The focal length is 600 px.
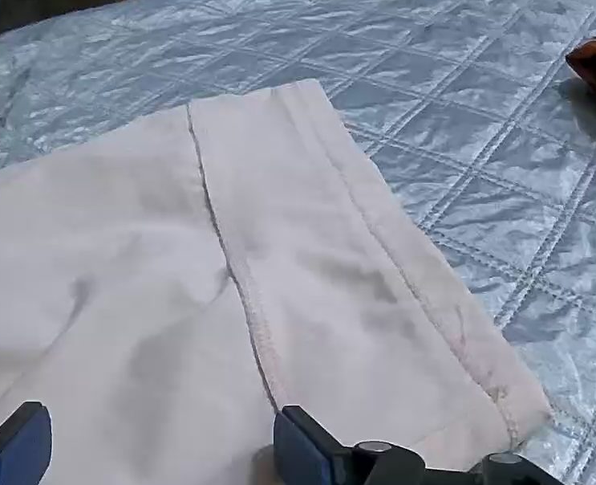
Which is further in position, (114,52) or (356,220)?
(114,52)

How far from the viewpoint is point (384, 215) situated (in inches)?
10.06

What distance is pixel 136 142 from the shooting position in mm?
298

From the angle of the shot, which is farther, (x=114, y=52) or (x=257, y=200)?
(x=114, y=52)

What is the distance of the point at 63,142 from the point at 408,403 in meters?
0.261

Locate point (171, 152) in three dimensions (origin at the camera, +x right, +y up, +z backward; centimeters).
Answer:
(-6.2, 4.5, -29.2)

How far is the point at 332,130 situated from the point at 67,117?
0.178 meters

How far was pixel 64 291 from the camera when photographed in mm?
237

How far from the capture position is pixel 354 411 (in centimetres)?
18.6

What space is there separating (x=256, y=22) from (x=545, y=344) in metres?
0.331

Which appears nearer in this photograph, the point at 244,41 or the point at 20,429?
the point at 20,429

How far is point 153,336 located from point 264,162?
10.6 centimetres

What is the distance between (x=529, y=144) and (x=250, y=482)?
0.705 ft

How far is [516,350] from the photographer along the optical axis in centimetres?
20.3

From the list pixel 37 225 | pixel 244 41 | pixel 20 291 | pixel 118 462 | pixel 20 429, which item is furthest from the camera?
pixel 244 41

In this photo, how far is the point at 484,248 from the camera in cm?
24.1

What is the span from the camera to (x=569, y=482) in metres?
0.164

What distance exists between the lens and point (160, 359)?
213mm

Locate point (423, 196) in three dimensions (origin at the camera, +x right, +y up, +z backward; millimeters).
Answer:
(58, 21, -268)

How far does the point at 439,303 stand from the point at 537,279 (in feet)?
0.151

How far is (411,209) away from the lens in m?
0.262

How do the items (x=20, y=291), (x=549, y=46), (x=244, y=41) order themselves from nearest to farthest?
(x=20, y=291)
(x=549, y=46)
(x=244, y=41)

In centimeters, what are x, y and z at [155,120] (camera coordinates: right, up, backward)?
(-7.6, 6.7, -31.5)
